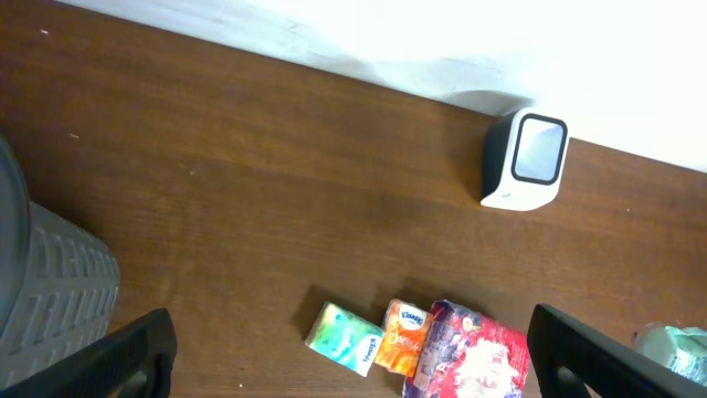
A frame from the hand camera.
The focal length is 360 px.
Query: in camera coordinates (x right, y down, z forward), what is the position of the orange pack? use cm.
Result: (6.4, 14.4, 42.4)
